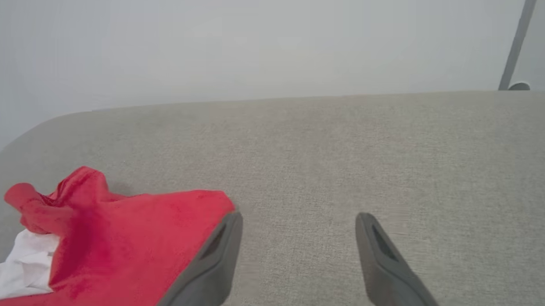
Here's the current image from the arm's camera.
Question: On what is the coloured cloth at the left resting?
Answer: The cloth is resting on the grey surface.

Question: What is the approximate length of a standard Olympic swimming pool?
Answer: Approximately 50 metres

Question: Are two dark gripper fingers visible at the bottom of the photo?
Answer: Yes, two dark gripper fingers are visible at the bottom of the photo.

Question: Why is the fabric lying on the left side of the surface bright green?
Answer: The fabric on the left is not green; it is red.

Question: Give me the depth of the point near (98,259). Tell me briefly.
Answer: The point near (98,259) sits about 23.9 cm away.

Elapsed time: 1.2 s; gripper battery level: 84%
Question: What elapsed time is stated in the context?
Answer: The stated elapsed time is 1.2 s.

